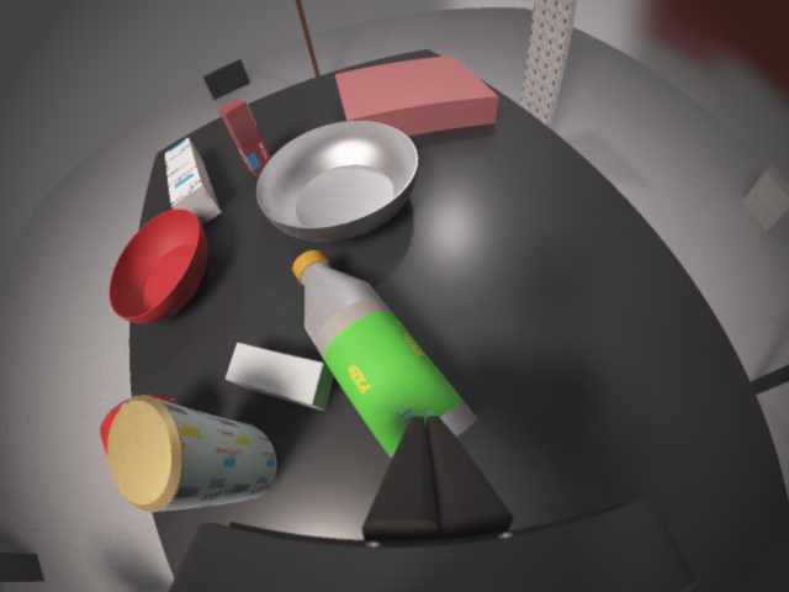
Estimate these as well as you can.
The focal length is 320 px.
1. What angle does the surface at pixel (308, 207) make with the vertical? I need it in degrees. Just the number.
90
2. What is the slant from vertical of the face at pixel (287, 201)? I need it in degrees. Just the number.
52
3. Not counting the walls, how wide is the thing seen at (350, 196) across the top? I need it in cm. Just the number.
16
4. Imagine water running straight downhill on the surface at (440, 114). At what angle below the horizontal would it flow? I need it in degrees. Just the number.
90
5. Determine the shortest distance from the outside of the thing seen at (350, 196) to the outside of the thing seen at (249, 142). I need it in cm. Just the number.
6
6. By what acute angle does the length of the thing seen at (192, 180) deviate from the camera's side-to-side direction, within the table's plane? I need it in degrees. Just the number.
55
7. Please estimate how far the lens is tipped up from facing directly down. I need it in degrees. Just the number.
28
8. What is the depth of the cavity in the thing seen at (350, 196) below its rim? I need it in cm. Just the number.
5
